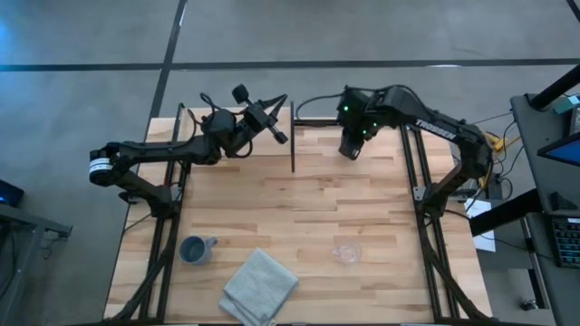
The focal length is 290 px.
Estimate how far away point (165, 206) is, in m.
0.91
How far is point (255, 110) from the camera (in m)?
0.67
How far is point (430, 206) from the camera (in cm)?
91.0
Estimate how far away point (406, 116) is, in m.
0.65
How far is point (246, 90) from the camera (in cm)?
71.3
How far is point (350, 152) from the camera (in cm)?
79.3
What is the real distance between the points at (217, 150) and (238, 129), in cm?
7.6
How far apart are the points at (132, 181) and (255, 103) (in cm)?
39.1
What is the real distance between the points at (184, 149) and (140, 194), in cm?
24.1
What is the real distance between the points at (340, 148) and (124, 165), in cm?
54.0
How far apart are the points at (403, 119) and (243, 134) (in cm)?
38.5
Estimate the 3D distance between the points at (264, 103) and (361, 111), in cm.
24.2
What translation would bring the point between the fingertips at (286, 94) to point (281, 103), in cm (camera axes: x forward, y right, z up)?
-1.1, -1.4, -2.6
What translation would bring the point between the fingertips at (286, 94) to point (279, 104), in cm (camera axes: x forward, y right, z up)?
-1.2, -1.9, -2.9
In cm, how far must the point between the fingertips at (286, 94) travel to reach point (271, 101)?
4.9
